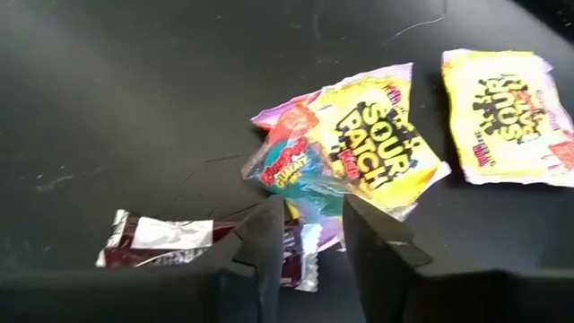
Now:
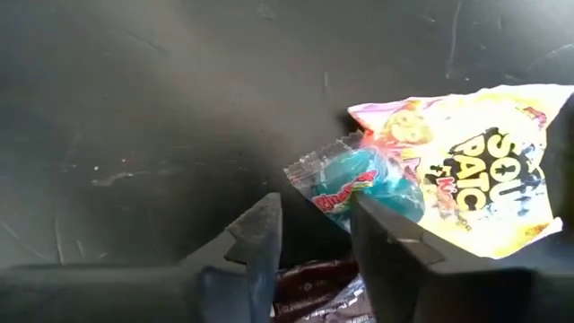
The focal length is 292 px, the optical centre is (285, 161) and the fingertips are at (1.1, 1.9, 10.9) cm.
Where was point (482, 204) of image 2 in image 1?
[376, 162]
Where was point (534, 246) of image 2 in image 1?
[429, 190]
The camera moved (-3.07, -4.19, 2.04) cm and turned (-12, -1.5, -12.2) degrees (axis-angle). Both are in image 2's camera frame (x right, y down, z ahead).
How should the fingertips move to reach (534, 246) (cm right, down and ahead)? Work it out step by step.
Match in image 1: (429, 190)
Lens distortion: small
With the camera's turn undone = (429, 190) rotated by (12, 1.5, 12.2) degrees = (434, 160)
Disparity in x = 434 - 534 = -100 px
Pixels from centre = 434 - 285 = 149 px
Depth = (focal length · move right - pixels from centre · move ahead) / disparity = (292 · (-3.07) - 149 · 2.04) / (-100) = (-896.44 - 303.96) / (-100) = -1200.4 / (-100) = 12.0 cm
Right of the camera ≈ 10.4 cm
Down from the camera ≈ 3.5 cm
Offset = (right, down, depth) - fingertips = (10.4, 3.5, 12.0) - (1.1, 1.9, 10.9) = (9.3, 1.6, 1.1) cm
Would the fingertips close on that exact spot? no
